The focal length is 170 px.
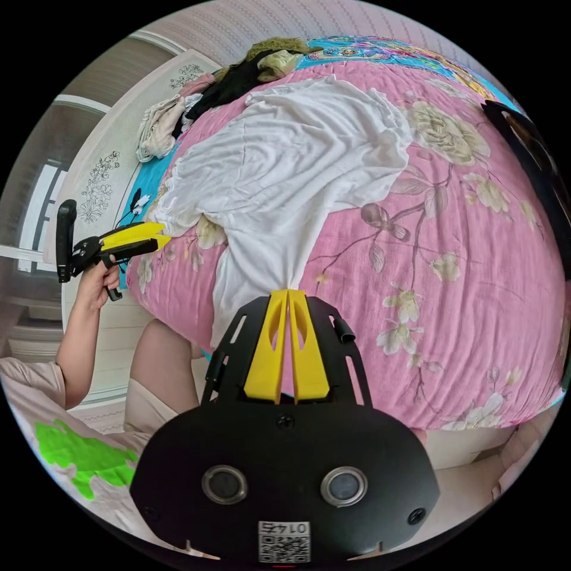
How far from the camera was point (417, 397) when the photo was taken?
0.417 ft

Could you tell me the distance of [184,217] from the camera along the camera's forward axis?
0.916ft

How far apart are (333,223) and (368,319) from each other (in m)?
0.111

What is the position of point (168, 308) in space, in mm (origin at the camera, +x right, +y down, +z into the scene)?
(-258, 41, 319)

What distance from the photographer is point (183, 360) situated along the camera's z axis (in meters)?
0.418

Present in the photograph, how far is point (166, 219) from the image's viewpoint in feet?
0.997

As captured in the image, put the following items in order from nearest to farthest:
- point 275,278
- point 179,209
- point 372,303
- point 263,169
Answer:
point 372,303
point 275,278
point 263,169
point 179,209

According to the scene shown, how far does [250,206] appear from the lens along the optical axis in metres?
0.220

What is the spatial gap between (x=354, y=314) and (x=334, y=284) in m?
0.039

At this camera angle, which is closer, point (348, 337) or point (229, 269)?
point (348, 337)

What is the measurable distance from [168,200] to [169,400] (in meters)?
0.514

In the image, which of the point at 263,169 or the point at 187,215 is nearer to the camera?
the point at 263,169

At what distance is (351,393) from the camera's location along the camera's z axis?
0.179 feet

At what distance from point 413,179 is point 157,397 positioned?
2.108 feet

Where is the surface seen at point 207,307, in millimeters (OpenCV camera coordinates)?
(-126, 29, 256)

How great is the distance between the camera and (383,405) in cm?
14.5

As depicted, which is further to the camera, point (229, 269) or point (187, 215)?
point (187, 215)

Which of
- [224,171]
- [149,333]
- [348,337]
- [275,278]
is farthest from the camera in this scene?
[149,333]

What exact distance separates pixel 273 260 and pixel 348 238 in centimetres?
9.1

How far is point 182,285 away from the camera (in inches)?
11.37

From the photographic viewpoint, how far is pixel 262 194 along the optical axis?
0.709ft

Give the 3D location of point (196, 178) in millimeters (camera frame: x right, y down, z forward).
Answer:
(-200, -254, 299)

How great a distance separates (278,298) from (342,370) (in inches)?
2.38
